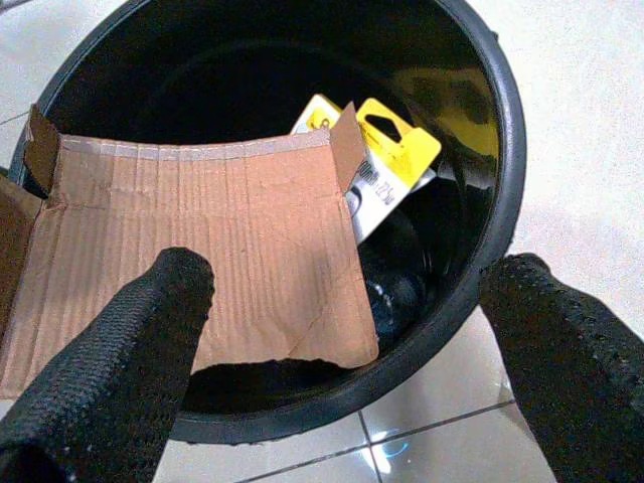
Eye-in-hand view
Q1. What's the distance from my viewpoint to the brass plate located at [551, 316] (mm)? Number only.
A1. Not in this picture.

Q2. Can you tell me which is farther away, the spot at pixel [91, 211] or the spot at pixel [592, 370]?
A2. spot at pixel [91, 211]

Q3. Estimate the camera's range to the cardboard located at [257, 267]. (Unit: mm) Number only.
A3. 244

